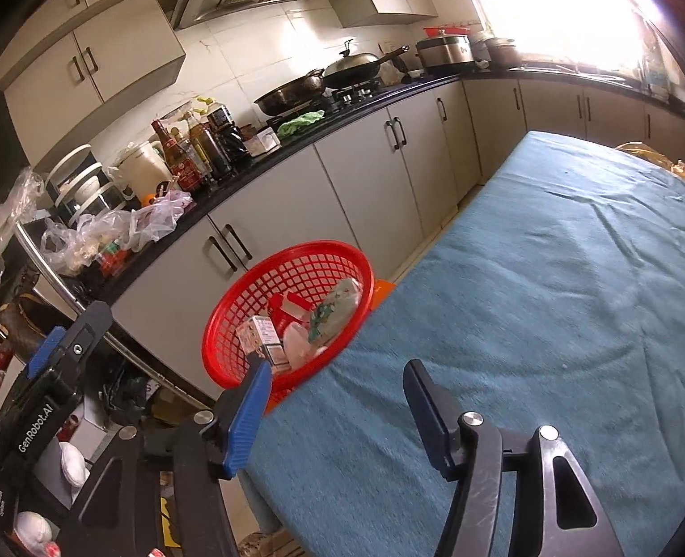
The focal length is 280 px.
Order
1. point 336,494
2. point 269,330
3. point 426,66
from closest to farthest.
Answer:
point 336,494
point 269,330
point 426,66

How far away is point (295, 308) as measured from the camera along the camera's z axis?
0.360 m

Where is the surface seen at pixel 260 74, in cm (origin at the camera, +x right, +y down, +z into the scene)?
(-39.2, -101.1, 102.9)

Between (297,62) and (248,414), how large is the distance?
62.88 inches

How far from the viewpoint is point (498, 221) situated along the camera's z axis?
256 mm

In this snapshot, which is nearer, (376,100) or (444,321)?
(444,321)

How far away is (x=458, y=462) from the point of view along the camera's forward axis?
0.060m

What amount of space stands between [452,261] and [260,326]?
231mm

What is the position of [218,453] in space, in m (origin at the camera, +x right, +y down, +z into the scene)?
(-0.036, 0.050, 0.061)

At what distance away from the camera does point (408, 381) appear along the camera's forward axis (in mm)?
102

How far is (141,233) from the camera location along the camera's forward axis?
1.760 ft

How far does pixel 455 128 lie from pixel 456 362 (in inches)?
58.53

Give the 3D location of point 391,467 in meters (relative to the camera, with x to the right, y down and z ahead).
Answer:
(0.030, 0.113, 0.134)

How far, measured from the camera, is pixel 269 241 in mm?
802

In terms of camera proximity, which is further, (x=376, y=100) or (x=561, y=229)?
(x=376, y=100)

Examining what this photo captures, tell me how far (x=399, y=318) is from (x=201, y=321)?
69.2 centimetres

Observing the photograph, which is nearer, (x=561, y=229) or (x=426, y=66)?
(x=561, y=229)

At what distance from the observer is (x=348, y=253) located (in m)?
0.309

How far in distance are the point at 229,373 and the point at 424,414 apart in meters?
0.240

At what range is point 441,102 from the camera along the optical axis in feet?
3.668

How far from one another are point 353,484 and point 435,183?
1.356 meters

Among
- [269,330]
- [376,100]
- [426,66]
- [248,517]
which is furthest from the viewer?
[426,66]

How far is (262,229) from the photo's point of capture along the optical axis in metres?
0.771
